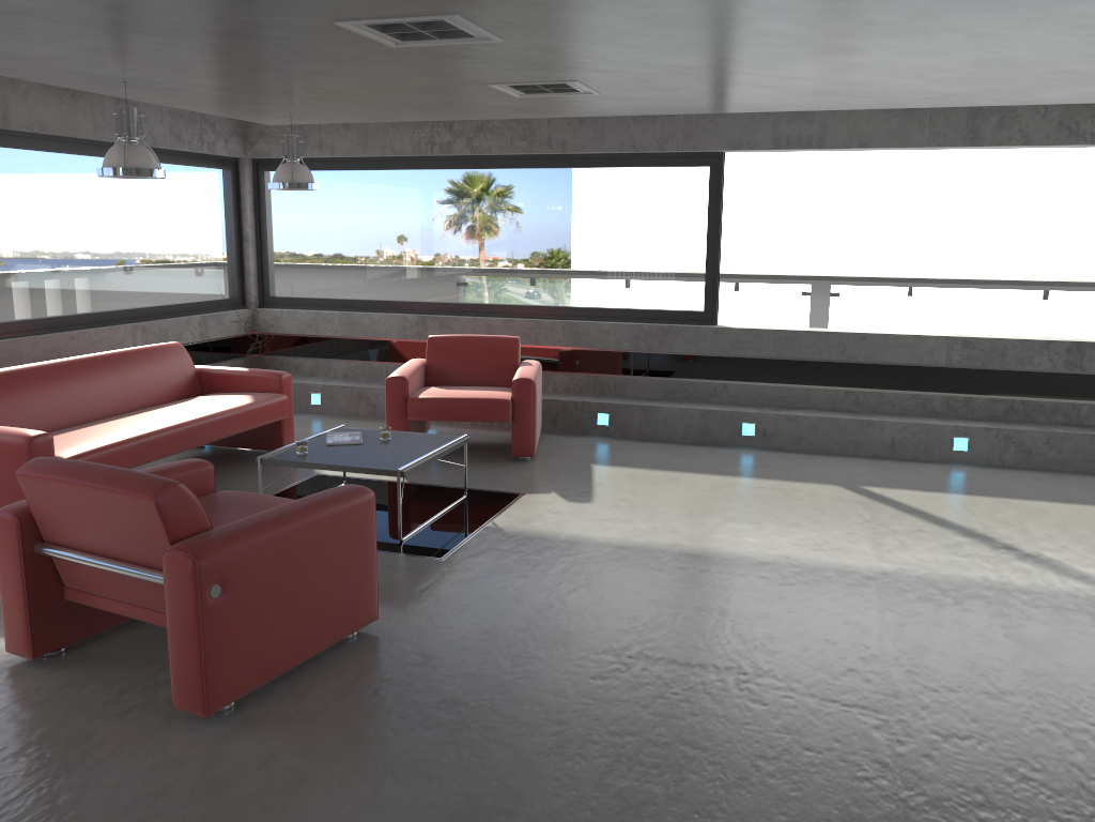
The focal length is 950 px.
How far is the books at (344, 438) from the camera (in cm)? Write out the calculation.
Opposite edges: (326, 439), (362, 437)
Actual span: about 24.0 cm
Span in the image = sqrt((362 - 326)^2 + (439 - 437)^2) = 36 px
Distance = focal length * actual span / span in the image = 950 * 24.0 / 36 = 633.3 cm
